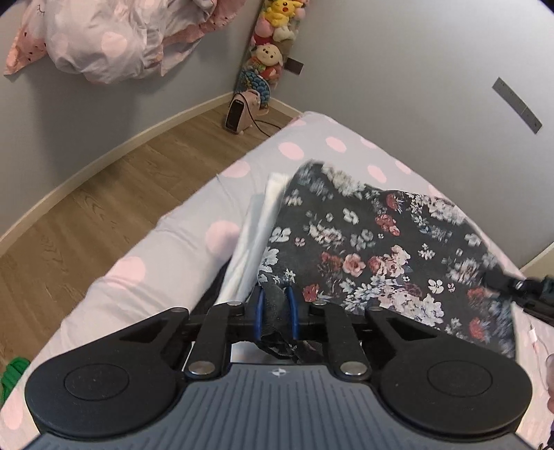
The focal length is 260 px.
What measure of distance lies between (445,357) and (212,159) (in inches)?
50.70

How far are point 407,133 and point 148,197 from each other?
1.473m

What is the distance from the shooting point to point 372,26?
1049 millimetres

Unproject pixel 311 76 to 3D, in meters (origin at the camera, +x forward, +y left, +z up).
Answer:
(1.431, -0.210, 0.985)

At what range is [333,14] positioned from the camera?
3.585ft

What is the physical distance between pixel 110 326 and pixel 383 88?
5.360 feet

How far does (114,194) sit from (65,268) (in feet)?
1.278

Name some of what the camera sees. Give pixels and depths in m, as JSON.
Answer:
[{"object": "wooden floor", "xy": [104, 201], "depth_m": 0.900}, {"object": "dark floral garment", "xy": [374, 242], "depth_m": 0.231}, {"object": "small heater", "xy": [242, 113], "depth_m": 1.297}]

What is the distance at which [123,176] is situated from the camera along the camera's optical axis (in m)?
0.996

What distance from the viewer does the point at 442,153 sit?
1316 millimetres

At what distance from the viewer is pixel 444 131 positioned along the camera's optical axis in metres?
1.234

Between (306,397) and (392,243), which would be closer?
(306,397)

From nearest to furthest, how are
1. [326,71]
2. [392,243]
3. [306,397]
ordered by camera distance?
[306,397] < [392,243] < [326,71]

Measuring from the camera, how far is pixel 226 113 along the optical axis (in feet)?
4.881

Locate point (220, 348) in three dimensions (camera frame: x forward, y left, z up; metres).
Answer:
(0.069, 0.017, -0.035)

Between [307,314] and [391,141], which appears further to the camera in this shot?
[391,141]

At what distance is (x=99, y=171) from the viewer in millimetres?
959

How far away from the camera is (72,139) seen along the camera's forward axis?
0.725 m
